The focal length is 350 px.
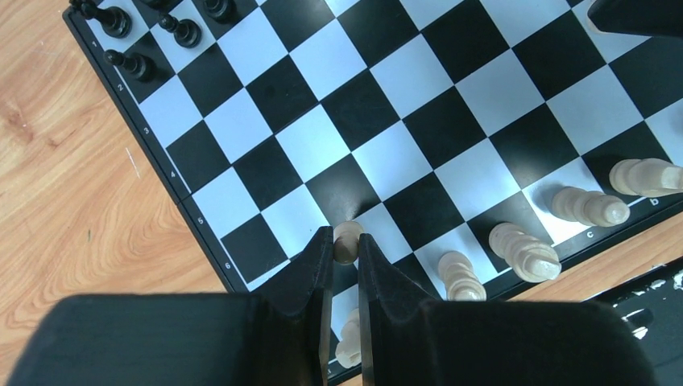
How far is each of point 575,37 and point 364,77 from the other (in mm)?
103

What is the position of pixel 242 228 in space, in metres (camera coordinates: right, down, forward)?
(-0.062, 0.019, 0.204)

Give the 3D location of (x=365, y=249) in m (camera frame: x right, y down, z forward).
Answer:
(0.006, 0.018, 0.117)

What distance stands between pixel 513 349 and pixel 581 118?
17.5 cm

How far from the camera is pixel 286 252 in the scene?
7.86 inches

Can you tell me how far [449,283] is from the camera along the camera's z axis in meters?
0.149

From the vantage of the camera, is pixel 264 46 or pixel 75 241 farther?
pixel 75 241

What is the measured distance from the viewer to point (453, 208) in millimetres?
181

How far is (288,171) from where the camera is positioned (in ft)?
0.641

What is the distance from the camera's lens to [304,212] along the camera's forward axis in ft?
0.642

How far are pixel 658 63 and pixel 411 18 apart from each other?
0.116 metres

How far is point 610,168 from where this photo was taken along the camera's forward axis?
0.545 feet

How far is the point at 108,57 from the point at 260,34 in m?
0.082

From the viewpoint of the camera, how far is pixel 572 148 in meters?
0.168

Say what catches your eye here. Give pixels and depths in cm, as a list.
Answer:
- cream pawn (347, 239): 14.2 cm

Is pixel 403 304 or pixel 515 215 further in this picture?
pixel 515 215

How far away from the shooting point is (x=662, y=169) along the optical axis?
0.133 metres

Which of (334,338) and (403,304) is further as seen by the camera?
(334,338)
